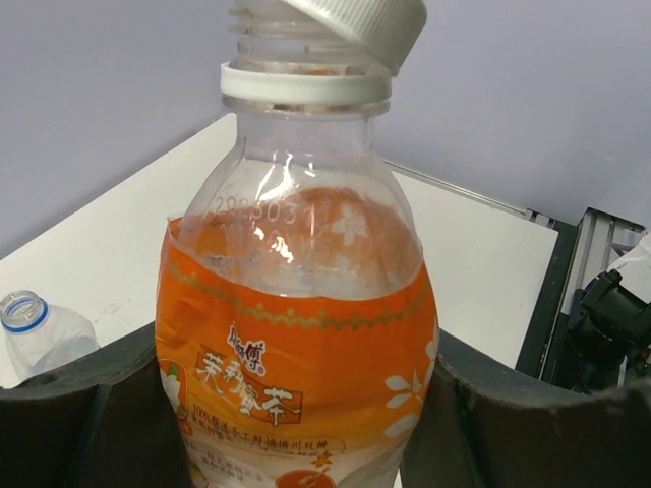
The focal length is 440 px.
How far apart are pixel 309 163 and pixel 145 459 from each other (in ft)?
0.208

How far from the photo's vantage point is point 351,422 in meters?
0.075

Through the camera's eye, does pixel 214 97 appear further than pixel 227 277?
Yes

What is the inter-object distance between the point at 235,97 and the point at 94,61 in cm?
71.2

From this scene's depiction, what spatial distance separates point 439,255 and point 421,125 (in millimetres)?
283

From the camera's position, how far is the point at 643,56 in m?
0.604

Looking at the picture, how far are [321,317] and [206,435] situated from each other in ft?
0.114

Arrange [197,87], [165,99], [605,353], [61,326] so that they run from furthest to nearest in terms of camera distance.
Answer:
[197,87] → [165,99] → [605,353] → [61,326]

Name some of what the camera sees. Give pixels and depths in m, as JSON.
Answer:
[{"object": "white cap", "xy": [360, 25], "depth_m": 0.067}, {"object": "orange bottle", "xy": [295, 337], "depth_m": 0.069}]

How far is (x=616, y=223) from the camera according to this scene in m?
0.756

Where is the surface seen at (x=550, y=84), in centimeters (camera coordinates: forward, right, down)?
(68.2, 34.7, -24.5)

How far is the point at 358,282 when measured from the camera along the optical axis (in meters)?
0.072

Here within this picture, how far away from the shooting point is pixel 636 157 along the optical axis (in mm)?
681

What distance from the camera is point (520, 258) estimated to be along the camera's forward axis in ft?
2.280

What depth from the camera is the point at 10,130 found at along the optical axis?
58.8 cm

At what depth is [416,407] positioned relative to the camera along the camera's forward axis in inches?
3.28

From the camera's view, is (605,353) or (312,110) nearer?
(312,110)

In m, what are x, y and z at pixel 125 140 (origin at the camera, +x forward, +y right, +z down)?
(0.764, -0.350, -0.181)
